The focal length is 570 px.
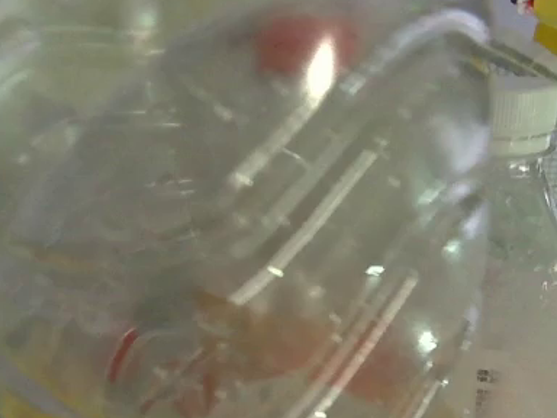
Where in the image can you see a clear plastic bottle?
[222, 256]

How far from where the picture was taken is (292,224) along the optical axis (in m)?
0.217

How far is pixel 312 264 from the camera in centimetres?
20.9

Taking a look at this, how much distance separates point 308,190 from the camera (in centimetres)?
22.5

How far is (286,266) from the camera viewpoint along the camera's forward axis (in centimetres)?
20.8
